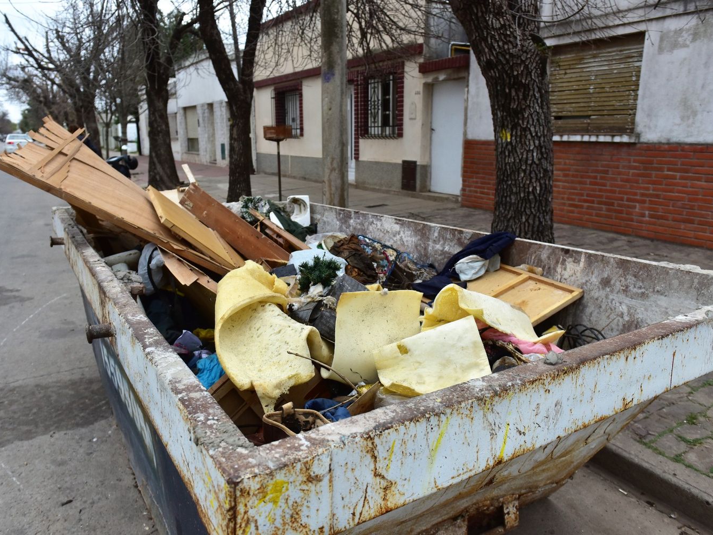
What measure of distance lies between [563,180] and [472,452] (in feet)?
25.1

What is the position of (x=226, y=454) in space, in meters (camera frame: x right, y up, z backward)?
(-0.28, -0.40, -1.16)

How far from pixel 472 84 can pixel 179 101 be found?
68.6ft

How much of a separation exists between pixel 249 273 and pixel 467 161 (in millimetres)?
7897

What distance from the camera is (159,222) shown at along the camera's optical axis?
11.6ft

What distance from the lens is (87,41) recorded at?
27.1ft

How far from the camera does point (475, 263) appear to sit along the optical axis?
3.47m

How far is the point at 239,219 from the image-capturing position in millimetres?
3934

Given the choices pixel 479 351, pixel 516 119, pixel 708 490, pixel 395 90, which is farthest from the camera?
pixel 395 90

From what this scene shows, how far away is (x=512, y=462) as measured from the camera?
177 centimetres

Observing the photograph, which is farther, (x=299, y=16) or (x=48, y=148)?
(x=299, y=16)

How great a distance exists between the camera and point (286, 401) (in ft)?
6.48

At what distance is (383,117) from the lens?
42.0ft

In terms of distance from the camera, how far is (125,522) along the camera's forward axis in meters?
2.66

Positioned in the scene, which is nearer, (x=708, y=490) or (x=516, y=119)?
(x=708, y=490)

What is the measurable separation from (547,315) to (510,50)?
2433mm

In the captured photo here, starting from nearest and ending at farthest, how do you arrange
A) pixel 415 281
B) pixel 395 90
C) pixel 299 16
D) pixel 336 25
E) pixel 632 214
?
pixel 415 281
pixel 336 25
pixel 632 214
pixel 299 16
pixel 395 90

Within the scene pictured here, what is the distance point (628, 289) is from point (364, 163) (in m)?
11.0

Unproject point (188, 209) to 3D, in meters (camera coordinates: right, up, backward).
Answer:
(-1.24, 0.43, -4.00)

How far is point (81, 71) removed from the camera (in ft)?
33.8

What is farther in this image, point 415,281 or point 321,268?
point 415,281

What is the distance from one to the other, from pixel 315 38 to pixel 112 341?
9030 millimetres

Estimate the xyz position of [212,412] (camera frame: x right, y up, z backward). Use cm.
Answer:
(-35, -35, -132)
